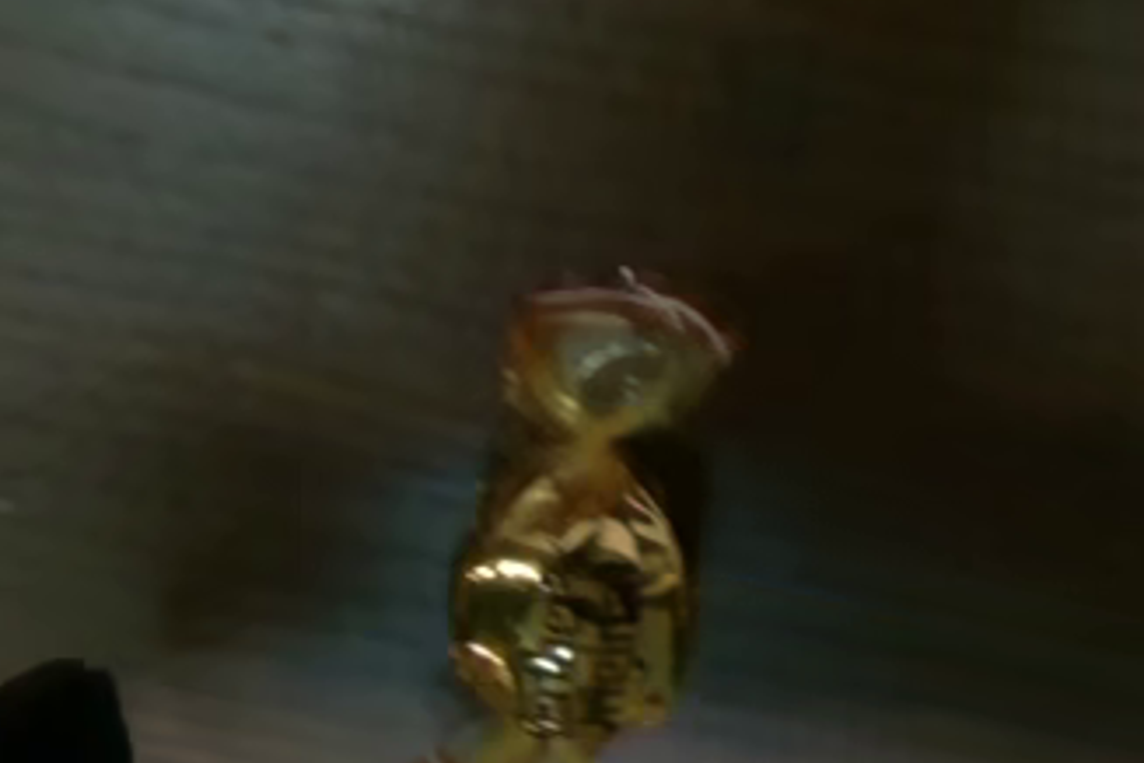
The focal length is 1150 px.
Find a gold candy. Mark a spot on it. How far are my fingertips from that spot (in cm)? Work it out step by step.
Where the fingertips would meet: at (697, 671), depth ≈ 9.9 cm
Gold candy: at (568, 596), depth ≈ 9.1 cm
Forward = object depth − fingertip depth = 9.1 − 9.9 = -0.8 cm
Right of the fingertips ≈ -1.0 cm
Down from the fingertips ≈ -0.8 cm
Distance = √(forward² + right² + down²) = √((-0.8)² + (-1.0)² + (-0.8)²) = 1.5 cm
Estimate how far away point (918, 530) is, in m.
0.107
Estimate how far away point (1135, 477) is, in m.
0.105
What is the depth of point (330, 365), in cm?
10.2
